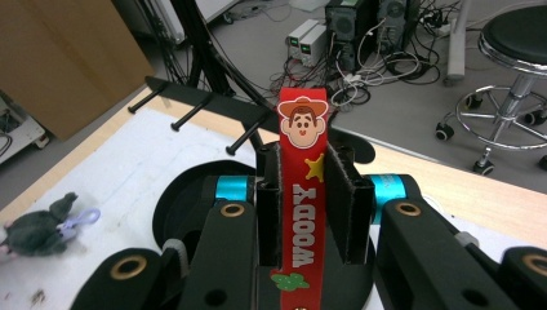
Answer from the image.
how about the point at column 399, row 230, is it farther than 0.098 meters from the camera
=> No.
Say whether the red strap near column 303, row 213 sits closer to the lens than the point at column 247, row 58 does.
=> Yes.
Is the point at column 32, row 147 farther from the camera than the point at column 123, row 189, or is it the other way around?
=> The point at column 32, row 147.
